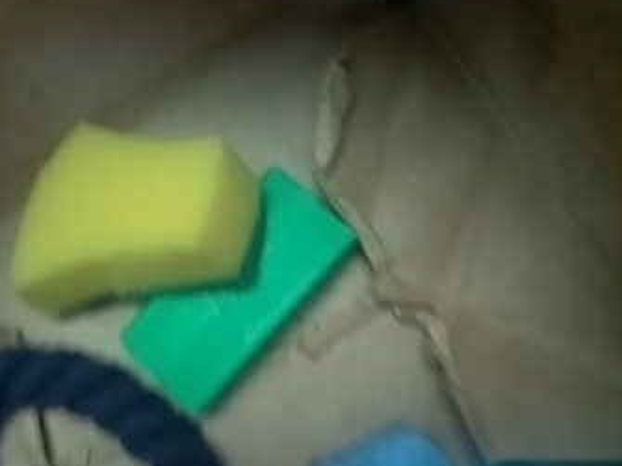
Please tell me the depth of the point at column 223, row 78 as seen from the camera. In this image, the depth of the point at column 223, row 78 is roughly 17.4 centimeters.
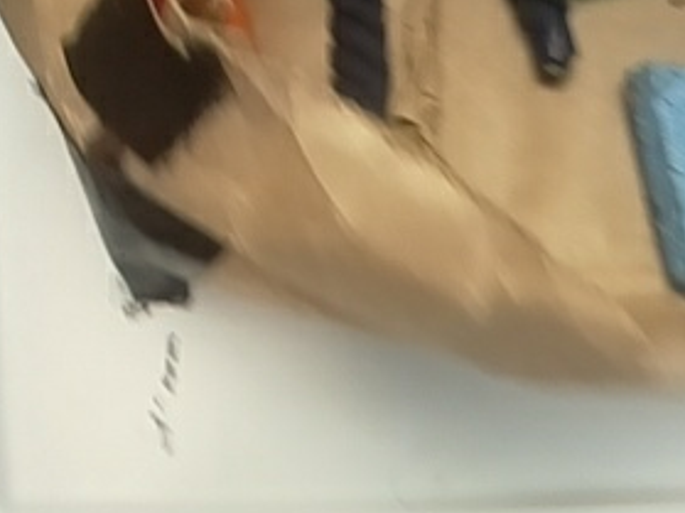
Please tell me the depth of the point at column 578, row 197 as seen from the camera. In this image, the depth of the point at column 578, row 197 is roughly 25.0 centimeters.
